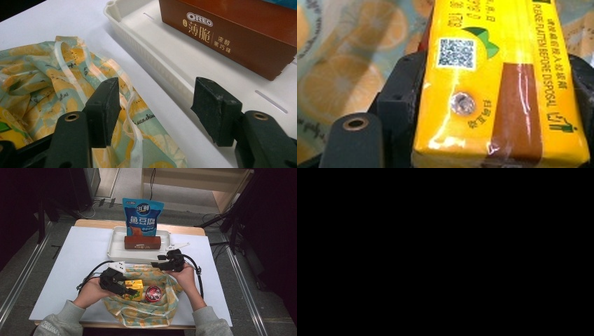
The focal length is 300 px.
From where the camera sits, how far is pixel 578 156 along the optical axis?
0.066 meters

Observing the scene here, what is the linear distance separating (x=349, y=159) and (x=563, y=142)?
0.046 meters

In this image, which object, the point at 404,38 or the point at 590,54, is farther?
the point at 404,38

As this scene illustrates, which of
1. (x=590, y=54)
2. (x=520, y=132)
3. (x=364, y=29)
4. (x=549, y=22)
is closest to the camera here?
(x=520, y=132)

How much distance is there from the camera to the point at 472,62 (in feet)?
0.250

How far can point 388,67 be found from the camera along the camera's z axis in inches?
8.22

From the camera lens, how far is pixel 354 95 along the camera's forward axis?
0.192m

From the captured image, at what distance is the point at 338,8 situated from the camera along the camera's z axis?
148 mm

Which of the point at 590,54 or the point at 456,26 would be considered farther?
the point at 590,54

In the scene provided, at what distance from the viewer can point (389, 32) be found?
221 millimetres

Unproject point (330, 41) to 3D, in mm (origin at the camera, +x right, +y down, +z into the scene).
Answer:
(-60, -23, 157)

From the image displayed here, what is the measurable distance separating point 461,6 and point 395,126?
4.0 cm

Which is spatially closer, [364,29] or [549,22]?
[549,22]

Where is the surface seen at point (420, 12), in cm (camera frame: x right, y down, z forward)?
(-2.0, -5.8, 23.8)

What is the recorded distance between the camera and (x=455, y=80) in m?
0.073

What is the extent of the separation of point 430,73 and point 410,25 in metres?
0.163

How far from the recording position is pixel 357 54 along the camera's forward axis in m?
0.206

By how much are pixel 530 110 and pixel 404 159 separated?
0.034 metres

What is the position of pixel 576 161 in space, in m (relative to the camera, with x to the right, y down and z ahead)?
(0.030, 0.018, 0.066)

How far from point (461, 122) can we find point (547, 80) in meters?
0.026

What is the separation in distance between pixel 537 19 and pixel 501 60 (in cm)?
2.2

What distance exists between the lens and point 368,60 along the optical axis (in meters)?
0.207

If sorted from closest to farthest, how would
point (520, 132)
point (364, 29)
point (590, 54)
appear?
point (520, 132) < point (590, 54) < point (364, 29)
